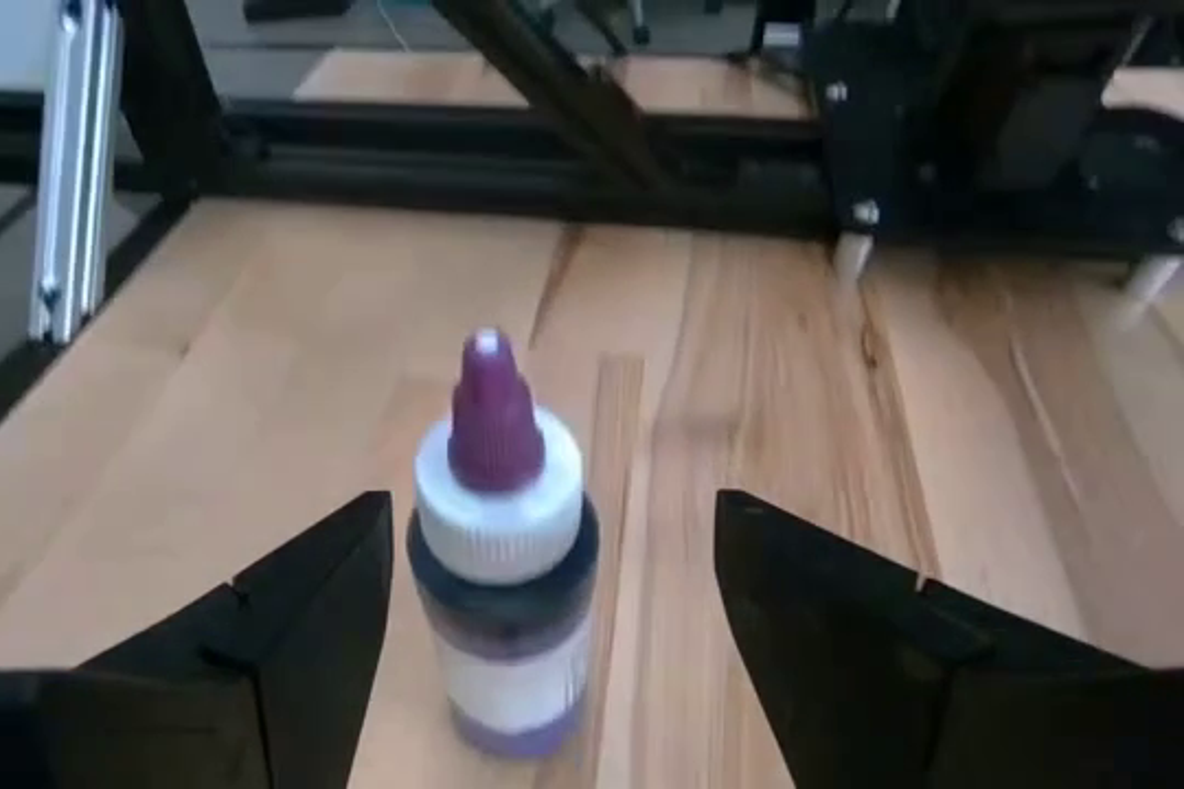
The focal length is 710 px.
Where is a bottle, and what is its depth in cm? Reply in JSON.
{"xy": [505, 527], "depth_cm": 10.7}
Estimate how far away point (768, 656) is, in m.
0.09
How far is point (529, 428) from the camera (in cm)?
10.4
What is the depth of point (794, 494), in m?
0.22
